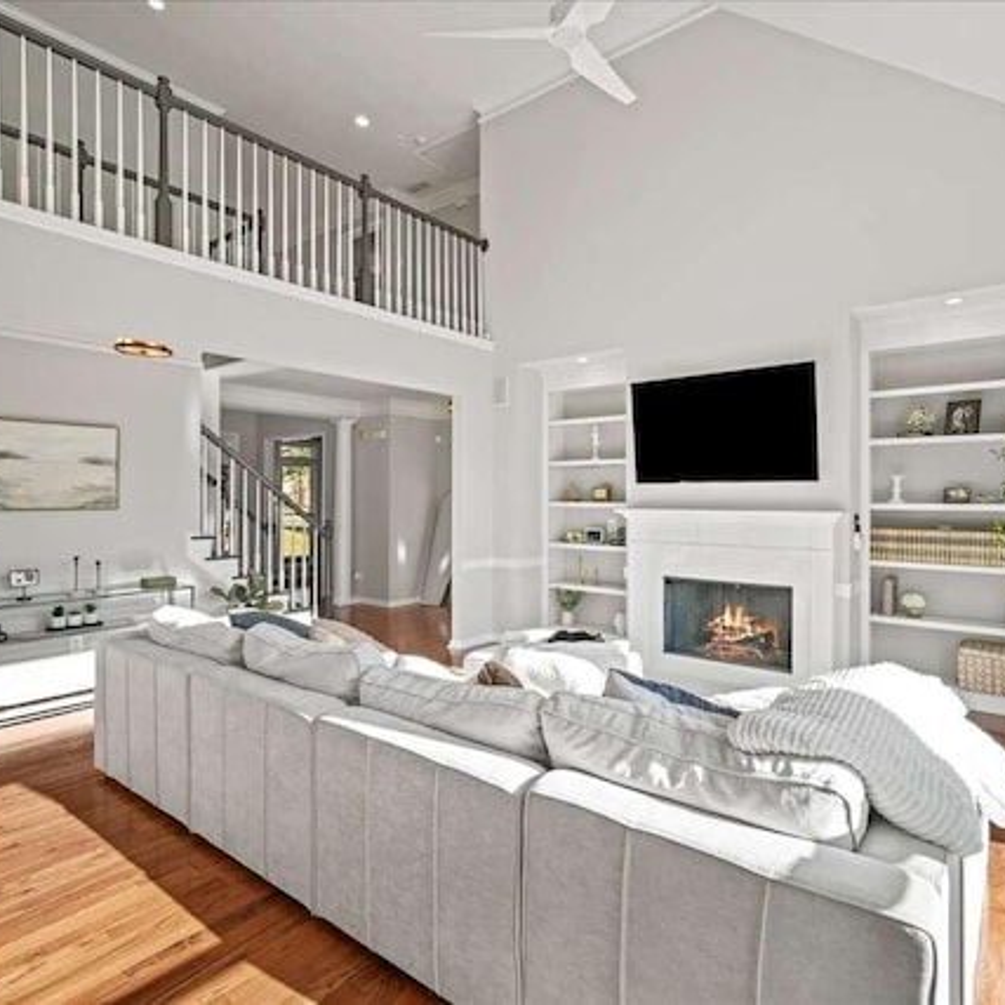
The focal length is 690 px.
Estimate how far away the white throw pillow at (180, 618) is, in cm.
333.2
